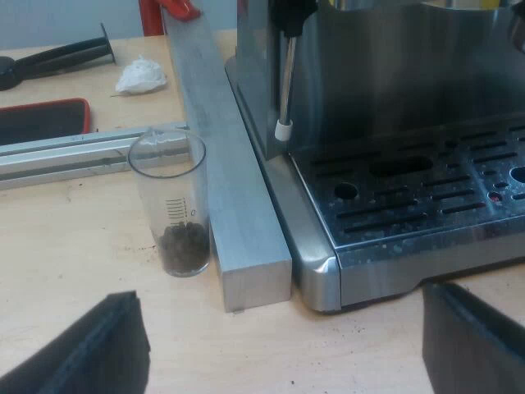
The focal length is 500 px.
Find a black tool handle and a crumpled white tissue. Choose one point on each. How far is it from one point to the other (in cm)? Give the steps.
Black tool handle: at (57, 59), depth ≈ 59.0 cm
Crumpled white tissue: at (141, 75), depth ≈ 55.9 cm
Difference across the image ≈ 10.9 cm
Depth difference = 59.0 − 55.9 = 3.1 cm
Straight-line distance = √(difference across the image² + depth difference²) = √(10.9² + 3.1²) = 11.3 cm
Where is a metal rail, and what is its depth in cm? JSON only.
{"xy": [82, 152], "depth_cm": 45.8}
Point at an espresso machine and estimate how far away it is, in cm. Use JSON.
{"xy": [385, 123], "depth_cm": 43.0}
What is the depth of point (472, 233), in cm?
36.2
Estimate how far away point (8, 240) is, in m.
0.421
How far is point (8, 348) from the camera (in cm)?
35.2
